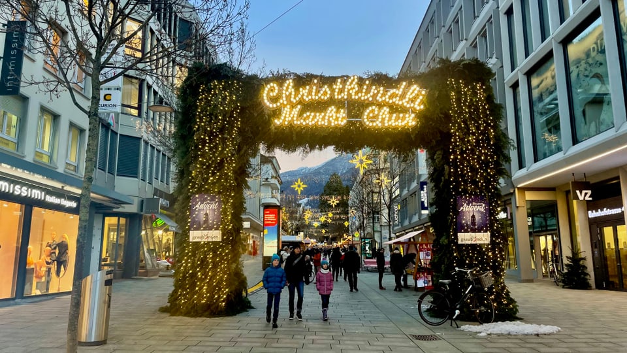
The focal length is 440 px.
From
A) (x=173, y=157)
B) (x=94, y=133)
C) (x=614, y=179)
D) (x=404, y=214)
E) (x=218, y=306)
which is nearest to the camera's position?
(x=94, y=133)

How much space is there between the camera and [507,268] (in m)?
25.0

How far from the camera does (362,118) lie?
10.9 m

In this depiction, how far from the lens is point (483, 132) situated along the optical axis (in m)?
11.0

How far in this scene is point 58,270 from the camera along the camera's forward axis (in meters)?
15.5

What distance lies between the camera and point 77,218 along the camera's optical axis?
54.6 feet

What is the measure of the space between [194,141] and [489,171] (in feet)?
24.2

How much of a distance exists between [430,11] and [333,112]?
32.8 meters

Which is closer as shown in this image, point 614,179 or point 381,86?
point 381,86

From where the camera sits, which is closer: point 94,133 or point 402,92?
point 94,133

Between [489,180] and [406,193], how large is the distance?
130 feet

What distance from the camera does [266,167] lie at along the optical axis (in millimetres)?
74625

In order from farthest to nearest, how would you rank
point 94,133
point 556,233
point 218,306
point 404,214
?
point 404,214 → point 556,233 → point 218,306 → point 94,133

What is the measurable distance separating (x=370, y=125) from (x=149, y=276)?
18774 millimetres

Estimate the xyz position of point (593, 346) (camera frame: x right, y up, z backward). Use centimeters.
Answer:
(482, -293, -762)

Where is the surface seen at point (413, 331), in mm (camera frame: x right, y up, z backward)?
(2062, -3191, -9102)

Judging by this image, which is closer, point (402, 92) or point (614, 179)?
point (402, 92)

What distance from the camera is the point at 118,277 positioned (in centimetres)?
2311

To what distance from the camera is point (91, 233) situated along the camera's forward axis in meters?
18.3

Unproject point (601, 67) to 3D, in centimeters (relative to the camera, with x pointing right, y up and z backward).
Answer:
(955, 360, -1465)

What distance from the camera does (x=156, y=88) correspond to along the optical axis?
87.8ft

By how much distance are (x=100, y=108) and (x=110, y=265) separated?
10.4m

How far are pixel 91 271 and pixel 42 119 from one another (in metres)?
8.06
